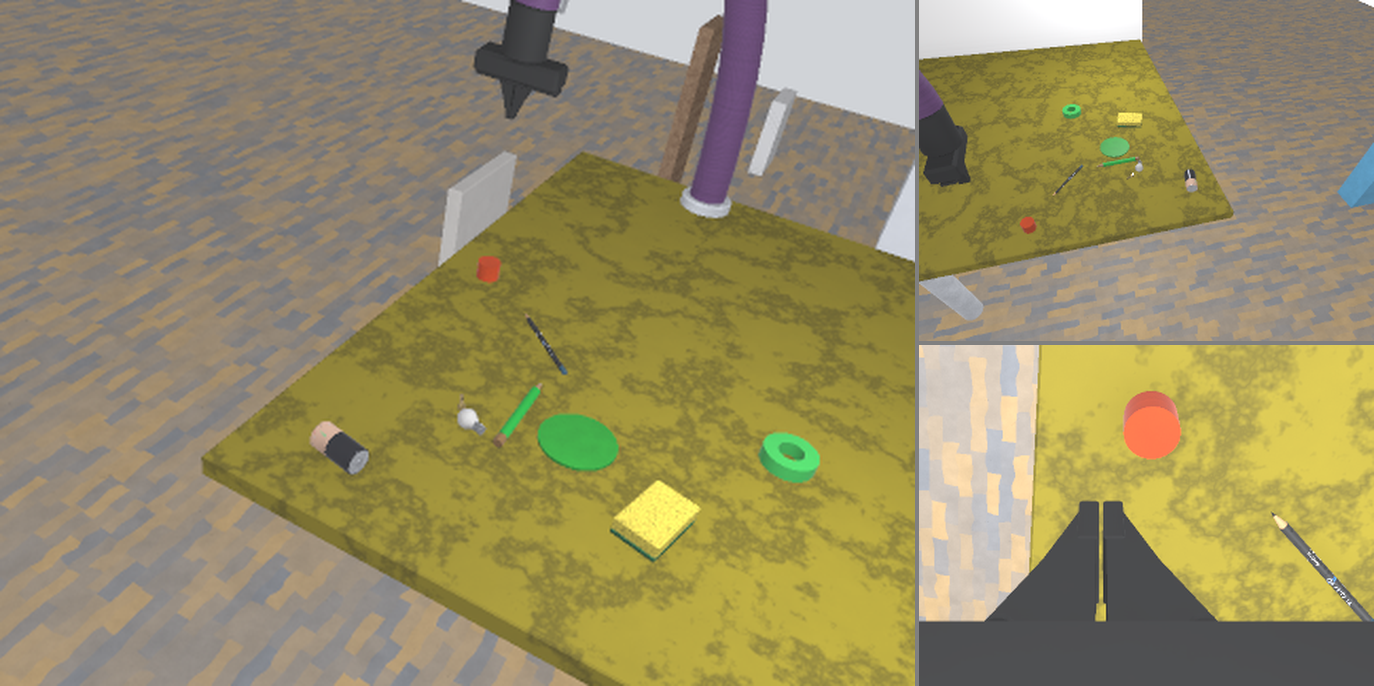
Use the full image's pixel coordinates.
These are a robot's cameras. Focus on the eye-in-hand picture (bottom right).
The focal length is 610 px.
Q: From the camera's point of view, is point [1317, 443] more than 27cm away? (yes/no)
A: yes
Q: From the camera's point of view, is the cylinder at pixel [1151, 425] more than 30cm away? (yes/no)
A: yes
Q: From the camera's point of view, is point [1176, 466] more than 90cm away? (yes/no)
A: no
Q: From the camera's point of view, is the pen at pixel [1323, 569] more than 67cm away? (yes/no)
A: no
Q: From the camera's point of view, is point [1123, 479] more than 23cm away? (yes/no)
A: yes
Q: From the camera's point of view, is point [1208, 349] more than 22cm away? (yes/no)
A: yes
